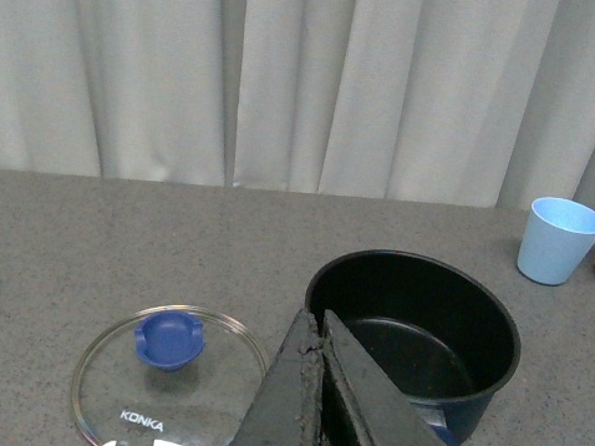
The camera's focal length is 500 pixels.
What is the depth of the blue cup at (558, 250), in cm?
60.5
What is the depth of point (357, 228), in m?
0.66
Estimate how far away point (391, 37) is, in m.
0.59
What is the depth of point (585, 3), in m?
0.60
